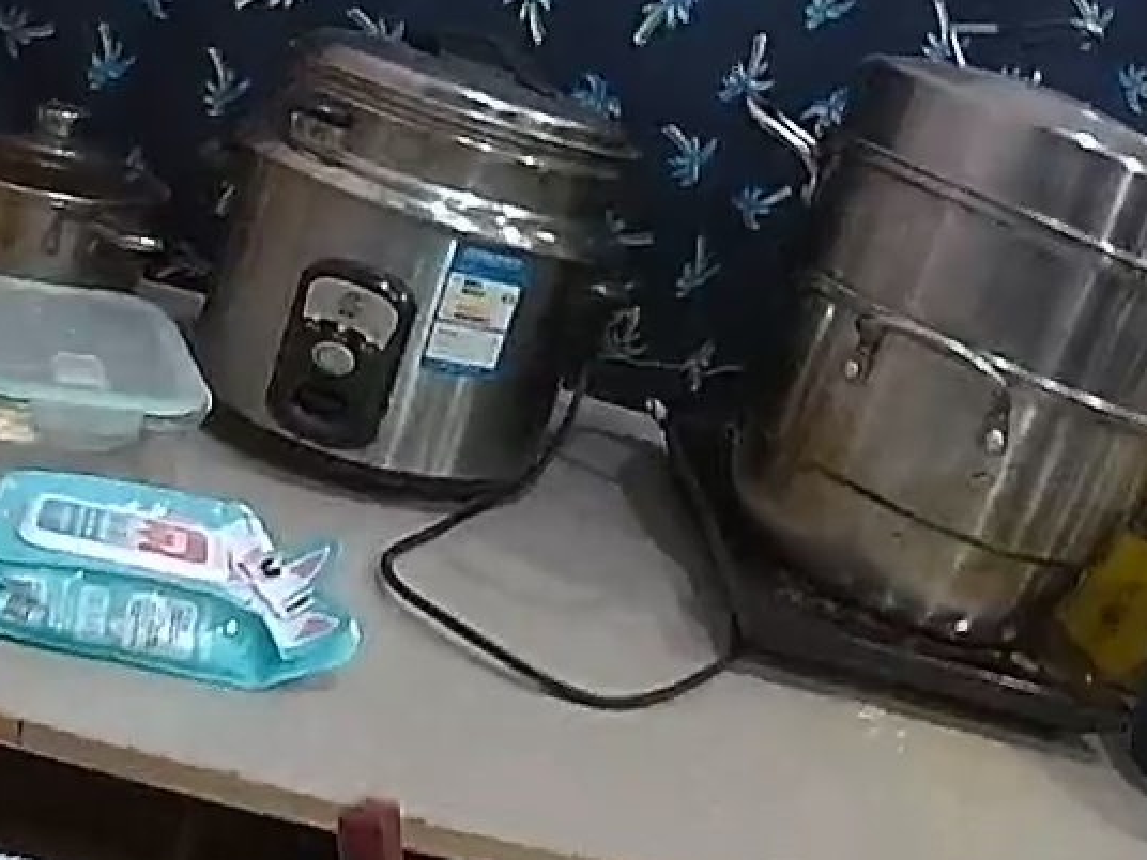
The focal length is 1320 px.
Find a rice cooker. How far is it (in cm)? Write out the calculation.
Location: (420, 289)
Opposite edges: (339, 475), (473, 66)
Apparent size = √((473 − 339)² + (475 − 66)²) = 430 px
Actual size ≈ 25.2 cm
Depth = focal length × actual size / apparent size = 1320 × 25.2 / 430 = 77.4 cm
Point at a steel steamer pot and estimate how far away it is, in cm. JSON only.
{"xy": [998, 375], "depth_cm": 68.6}
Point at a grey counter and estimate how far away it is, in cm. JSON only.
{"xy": [292, 739], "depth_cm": 54.9}
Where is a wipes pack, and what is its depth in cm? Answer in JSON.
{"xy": [120, 578], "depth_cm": 54.8}
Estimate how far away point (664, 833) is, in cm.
57.5
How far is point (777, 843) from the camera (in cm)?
59.3
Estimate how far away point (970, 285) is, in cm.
69.1
